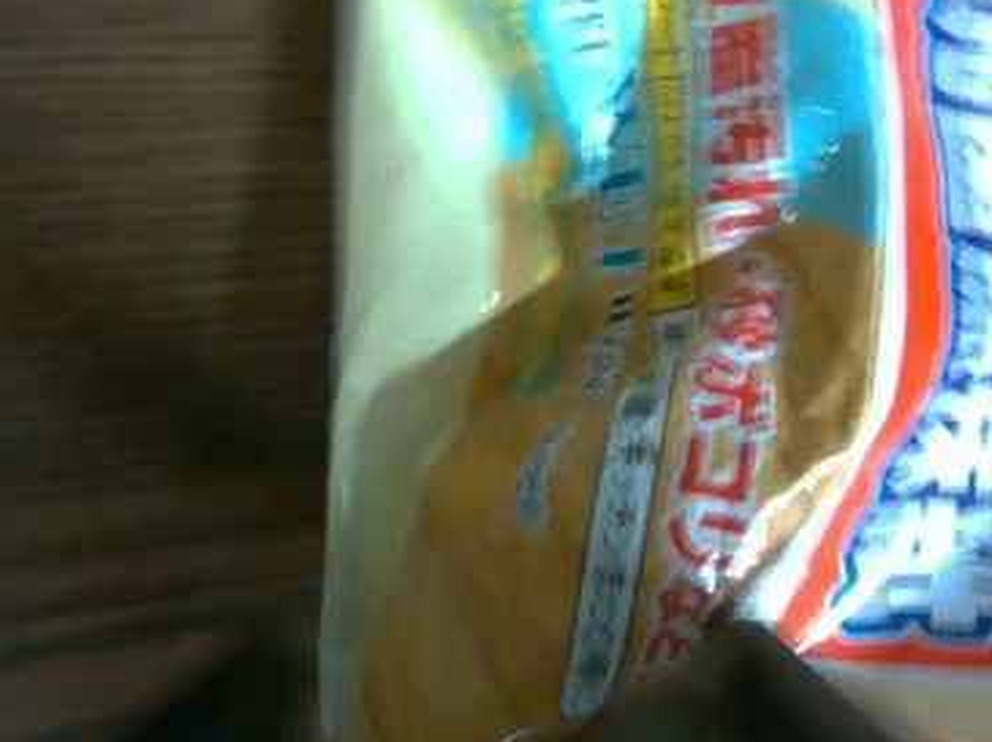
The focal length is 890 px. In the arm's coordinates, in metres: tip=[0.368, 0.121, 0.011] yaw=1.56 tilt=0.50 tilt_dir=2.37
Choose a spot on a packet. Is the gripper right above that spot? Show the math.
Packet: pixel (838, 240)
Where the gripper would land: (506, 665)
Gap right in the image: about 0.039 m
Gap up in the image: about 0.045 m
Image right, in the arm's axes = (cos(yaw), sin(yaw)) = (cos(1.56), sin(1.56)) = (0.011, 1.000)
Image up, in the arm's axes = (-sin(yaw), cos(yaw)) = (-1.000, 0.011)
Move = gap right * image right + gap up * image up = 0.039 * (0.011, 1.000) + 0.045 * (-1.000, 0.011) = (-0.045, 0.039) m
Target = tip + move = (0.368, 0.121) + (-0.045, 0.039) = (0.323, 0.160) m
Length of the move = sqrt((-0.045)^2 + 0.039^2) = 0.060 m
Lined up (within 0.02 m)? 0.060 >= 0.02, so no
